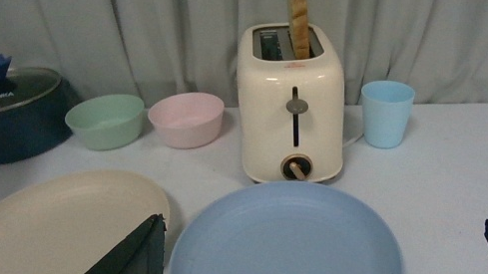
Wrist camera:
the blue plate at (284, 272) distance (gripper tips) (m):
0.330
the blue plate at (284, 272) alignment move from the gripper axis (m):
0.002 left and 0.261 down
